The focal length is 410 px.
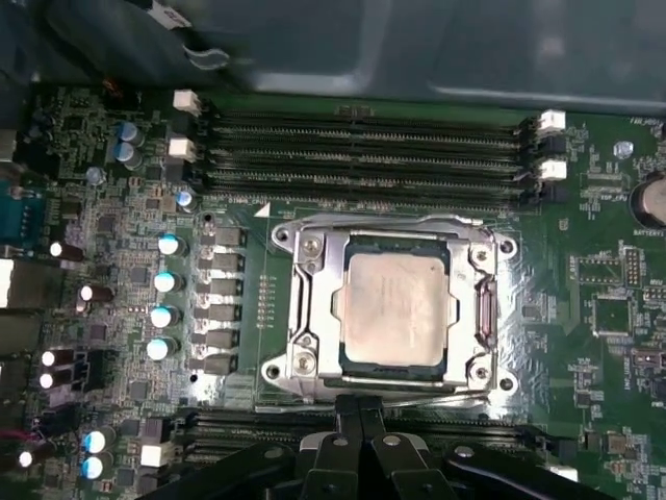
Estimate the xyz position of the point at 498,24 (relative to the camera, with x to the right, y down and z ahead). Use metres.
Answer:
(0.055, -0.075, 0.134)

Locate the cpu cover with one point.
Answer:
[313,303]

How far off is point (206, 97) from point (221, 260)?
73 mm

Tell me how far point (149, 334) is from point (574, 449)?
16.7 centimetres

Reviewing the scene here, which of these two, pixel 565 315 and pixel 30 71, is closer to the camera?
pixel 30 71

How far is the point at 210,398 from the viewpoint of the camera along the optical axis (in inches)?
6.47

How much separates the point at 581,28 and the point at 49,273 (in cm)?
21.2

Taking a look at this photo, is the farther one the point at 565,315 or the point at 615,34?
the point at 565,315

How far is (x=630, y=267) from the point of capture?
173 mm

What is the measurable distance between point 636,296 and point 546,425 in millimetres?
66

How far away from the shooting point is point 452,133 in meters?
0.18

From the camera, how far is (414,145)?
0.18 m

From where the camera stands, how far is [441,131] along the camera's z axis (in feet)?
0.58

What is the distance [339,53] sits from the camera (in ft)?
0.52

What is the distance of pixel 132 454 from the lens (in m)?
0.16

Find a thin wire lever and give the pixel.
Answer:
(386, 222)

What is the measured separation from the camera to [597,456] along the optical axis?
0.537 feet

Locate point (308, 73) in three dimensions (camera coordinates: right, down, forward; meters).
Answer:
(-0.009, -0.075, 0.171)

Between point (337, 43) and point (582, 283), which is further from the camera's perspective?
point (582, 283)
